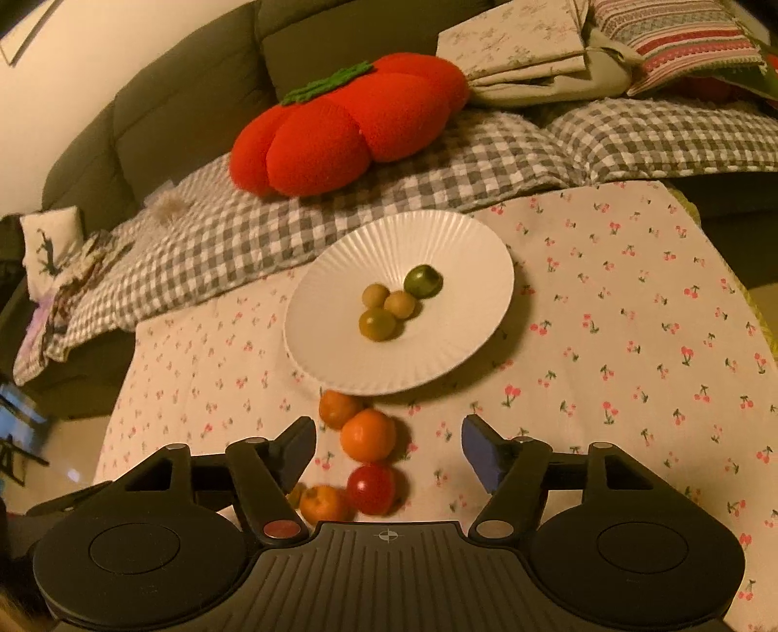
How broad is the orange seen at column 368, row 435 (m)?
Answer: 0.038 m
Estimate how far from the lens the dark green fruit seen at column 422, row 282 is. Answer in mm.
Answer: 333 mm
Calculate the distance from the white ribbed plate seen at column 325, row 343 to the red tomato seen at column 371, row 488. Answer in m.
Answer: 0.144 m
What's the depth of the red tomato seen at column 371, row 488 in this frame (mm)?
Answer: 228 mm
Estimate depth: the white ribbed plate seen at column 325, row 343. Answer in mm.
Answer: 325 mm
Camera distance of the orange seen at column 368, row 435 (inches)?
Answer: 9.8 in
